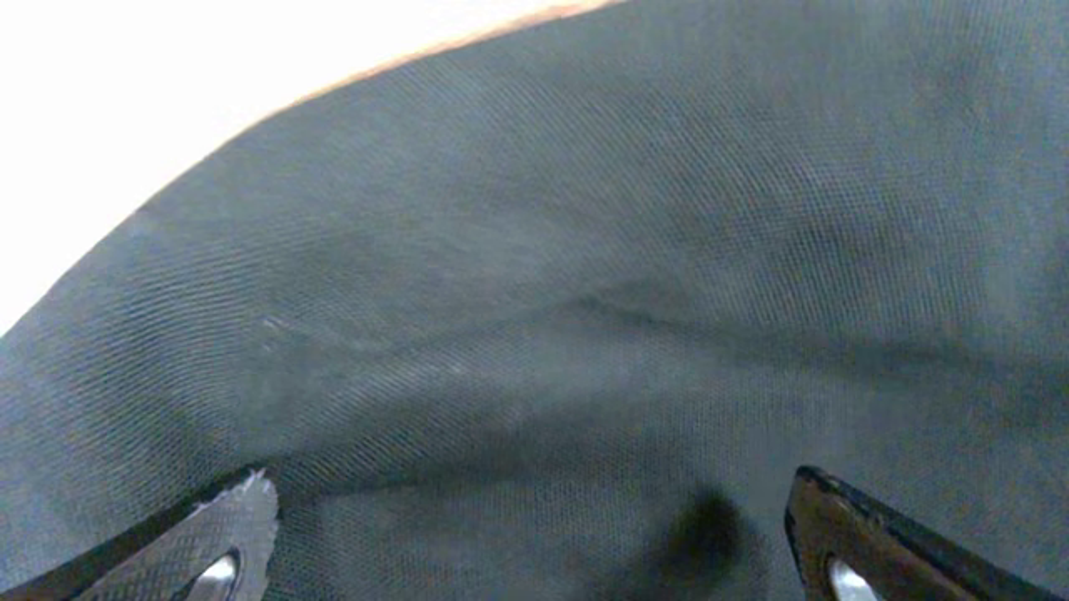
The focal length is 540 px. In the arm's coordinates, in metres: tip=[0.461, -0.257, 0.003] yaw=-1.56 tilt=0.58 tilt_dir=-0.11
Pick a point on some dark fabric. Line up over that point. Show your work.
Dark fabric: pixel (637, 259)
Where the gripper would land: (524, 479)
Gap right in the image ≈ 0.022 m
Gap up in the image ≈ 0.045 m
Image right, in the arm's axes = (cos(yaw), sin(yaw)) = (cos(-1.56), sin(-1.56)) = (0.011, -1.000)
Image up, in the arm's axes = (-sin(yaw), cos(yaw)) = (1.000, 0.011)
Move = gap right × image right + gap up × image up = 0.022 × (0.011, -1.000) + 0.045 × (1.000, 0.011) = (0.045, -0.022) m
Goal = tip + move = (0.461, -0.257) + (0.045, -0.022) = (0.506, -0.279) m
Length of the move = √(0.045² + (-0.022)²) = 0.050 m
Lined up already (within 0.02 m)? 0.050 ≥ 0.02, so no
